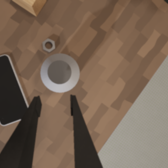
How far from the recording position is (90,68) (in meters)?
0.327

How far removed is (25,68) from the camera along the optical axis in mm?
305

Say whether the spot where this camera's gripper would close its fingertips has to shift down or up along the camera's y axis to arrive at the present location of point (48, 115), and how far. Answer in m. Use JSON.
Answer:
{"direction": "down", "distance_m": 0.057}

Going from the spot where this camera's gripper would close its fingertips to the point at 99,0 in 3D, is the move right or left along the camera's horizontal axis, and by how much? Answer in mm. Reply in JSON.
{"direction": "right", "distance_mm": 63}

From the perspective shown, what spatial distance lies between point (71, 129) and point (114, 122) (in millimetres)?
106

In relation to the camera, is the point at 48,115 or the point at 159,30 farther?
the point at 159,30

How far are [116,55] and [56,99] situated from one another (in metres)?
0.174

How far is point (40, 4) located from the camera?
287 mm

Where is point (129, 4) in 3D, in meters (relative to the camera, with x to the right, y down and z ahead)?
(0.105, -0.184, 0.332)

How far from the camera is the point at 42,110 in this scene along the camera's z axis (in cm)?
31.6

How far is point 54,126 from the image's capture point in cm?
32.2

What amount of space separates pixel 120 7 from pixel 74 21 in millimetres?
113

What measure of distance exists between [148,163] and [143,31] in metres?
1.486

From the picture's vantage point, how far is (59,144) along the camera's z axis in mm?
326

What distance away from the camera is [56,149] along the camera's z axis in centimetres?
32.6

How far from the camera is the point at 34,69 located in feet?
1.011

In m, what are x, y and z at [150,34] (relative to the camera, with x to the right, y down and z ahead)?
(0.157, -0.118, 0.344)

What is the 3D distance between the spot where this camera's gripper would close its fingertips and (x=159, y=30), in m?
0.329

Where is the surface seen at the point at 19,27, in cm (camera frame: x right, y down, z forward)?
(-14.2, -12.5, 29.8)

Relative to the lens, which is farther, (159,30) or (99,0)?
(159,30)

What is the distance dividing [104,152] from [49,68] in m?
1.370

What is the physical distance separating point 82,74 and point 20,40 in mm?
157

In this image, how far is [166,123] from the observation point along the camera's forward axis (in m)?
1.421
